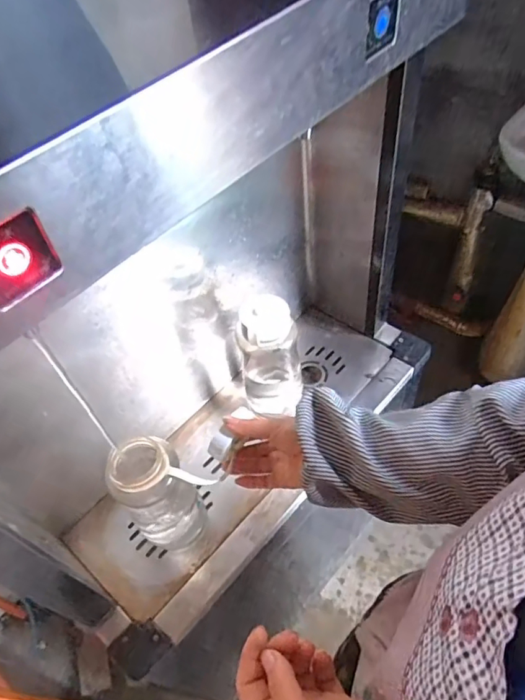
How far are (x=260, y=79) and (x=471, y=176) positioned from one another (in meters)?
1.138

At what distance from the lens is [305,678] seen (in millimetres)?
343

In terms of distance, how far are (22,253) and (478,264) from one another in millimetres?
1441

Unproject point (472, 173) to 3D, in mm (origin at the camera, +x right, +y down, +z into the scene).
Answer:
(531, -437, 1296)

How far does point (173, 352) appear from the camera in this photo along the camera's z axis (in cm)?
74.2

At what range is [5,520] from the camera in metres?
0.660

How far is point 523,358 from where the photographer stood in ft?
4.644

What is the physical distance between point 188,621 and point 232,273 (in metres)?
0.458

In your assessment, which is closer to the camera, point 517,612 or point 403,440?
point 517,612

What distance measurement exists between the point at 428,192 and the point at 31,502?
4.084ft

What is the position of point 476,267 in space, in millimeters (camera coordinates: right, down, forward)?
(631, -234, 1484)

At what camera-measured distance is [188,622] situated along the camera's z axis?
589 millimetres

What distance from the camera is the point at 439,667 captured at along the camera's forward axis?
0.239 metres

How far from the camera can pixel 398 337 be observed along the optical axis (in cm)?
82.8

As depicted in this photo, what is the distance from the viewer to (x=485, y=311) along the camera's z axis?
5.155ft

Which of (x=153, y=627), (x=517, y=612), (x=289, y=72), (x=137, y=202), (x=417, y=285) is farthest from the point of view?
(x=417, y=285)

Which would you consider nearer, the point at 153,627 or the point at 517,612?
the point at 517,612

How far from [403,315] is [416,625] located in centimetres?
144.3

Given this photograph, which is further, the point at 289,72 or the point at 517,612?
the point at 289,72

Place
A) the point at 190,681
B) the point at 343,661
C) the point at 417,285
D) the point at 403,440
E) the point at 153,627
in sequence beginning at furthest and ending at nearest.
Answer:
the point at 417,285
the point at 190,681
the point at 153,627
the point at 343,661
the point at 403,440

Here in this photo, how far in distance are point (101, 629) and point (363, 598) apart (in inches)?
33.65

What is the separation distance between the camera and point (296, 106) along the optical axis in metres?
0.372

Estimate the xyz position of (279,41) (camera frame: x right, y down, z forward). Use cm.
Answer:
(1.1, -19.0, 33.0)
